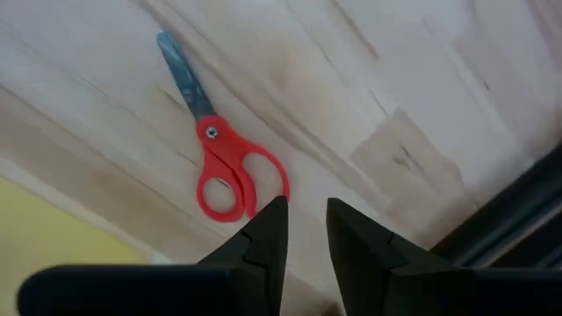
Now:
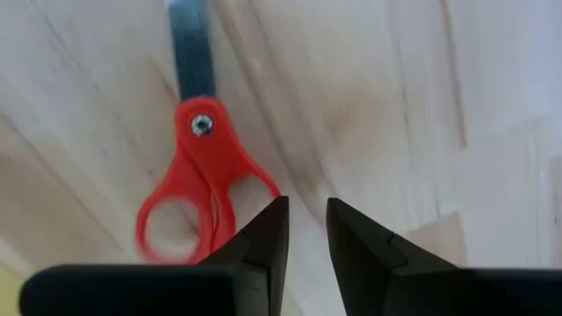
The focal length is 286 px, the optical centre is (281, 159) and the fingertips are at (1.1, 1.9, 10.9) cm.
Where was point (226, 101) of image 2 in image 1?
[221, 112]
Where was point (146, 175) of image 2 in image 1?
[186, 160]
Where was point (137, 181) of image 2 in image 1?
[183, 167]
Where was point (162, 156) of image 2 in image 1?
[191, 147]
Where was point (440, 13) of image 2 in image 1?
out of view
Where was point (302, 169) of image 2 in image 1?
[277, 121]
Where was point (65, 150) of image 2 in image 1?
[133, 160]
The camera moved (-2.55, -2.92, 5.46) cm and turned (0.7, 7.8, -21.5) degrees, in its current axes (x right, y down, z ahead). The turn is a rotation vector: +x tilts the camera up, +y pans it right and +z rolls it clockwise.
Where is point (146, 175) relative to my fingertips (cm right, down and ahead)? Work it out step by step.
In image 1: (186, 160)
Lens distortion: small
Without the rotation = (186, 160) rotated by (-0.7, -7.8, 21.5) degrees = (148, 119)
Shift in y = 119 - 175 = -56 px
Pixels from centre = 119 - 159 = -40 px
Depth = (focal length * move down - pixels from centre * move ahead) / shift = (286 * (-2.92) - (-40) * 5.46) / (-56) = (-835.12 - (-218.4)) / (-56) = -616.72 / (-56) = 11.0 cm
Right of the camera = (x - centre x) * depth / focal length = (146 - 281) * 11.0 / 286 = -5.2 cm
Down from the camera = (y - centre y) * depth / focal length = (175 - 159) * 11.0 / 286 = 0.6 cm
From the fingertips = (right, down, depth) - fingertips = (-5.2, 0.6, 11.0) - (1.1, 1.9, 10.9) = (-6.3, -1.3, 0.1) cm
Is that point where the fingertips would close? no
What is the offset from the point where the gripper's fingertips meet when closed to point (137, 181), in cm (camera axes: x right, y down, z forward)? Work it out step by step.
In image 1: (183, 167)
Lens distortion: small
Without the rotation = (183, 167) rotated by (-0.7, -7.8, 21.5) degrees = (142, 125)
Shift in y = 125 - 181 = -56 px
Pixels from centre = 125 - 159 = -34 px
Depth = (focal length * move down - pixels from centre * move ahead) / shift = (286 * (-2.92) - (-34) * 5.46) / (-56) = (-835.12 - (-185.64)) / (-56) = -649.48 / (-56) = 11.6 cm
Right of the camera = (x - centre x) * depth / focal length = (137 - 281) * 11.6 / 286 = -5.8 cm
Down from the camera = (y - centre y) * depth / focal length = (181 - 159) * 11.6 / 286 = 0.9 cm
From the fingertips = (right, down, depth) - fingertips = (-5.8, 0.9, 11.6) - (1.1, 1.9, 10.9) = (-6.9, -1.0, 0.7) cm
Is that point where the fingertips would close? no
